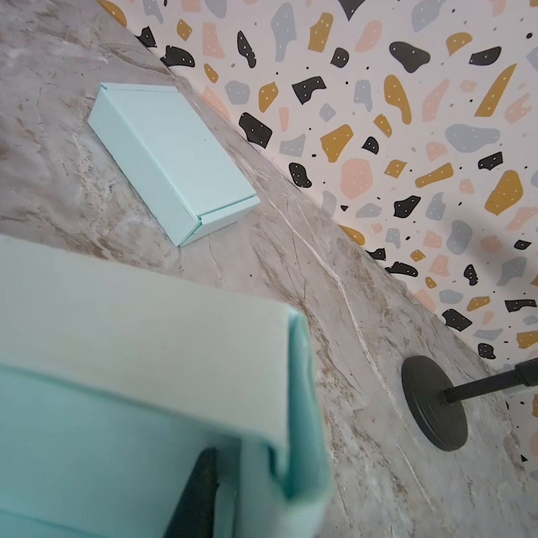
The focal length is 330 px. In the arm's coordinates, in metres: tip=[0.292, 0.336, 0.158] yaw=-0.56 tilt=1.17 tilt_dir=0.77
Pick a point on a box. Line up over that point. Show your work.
Box: at (190, 184)
Going straight down, the gripper lands at: (116, 503)
Error right in the picture ≈ 0.008 m
Error up in the picture ≈ 0.232 m
Picture right, in the arm's axes = (cos(yaw), sin(yaw)) = (cos(-0.56), sin(-0.56)) = (0.847, -0.531)
Picture up, in the arm's axes = (-sin(yaw), cos(yaw)) = (0.531, 0.847)
Move = error right × picture right + error up × picture up = 0.008 × (0.847, -0.531) + 0.232 × (0.531, 0.847) = (0.130, 0.192) m
Target = tip + move = (0.292, 0.336) + (0.130, 0.192) = (0.422, 0.528) m
Length of the move = √(0.130² + 0.192²) = 0.232 m
Lined up before moving (within 0.02 m)? 0.232 ≥ 0.02, so no
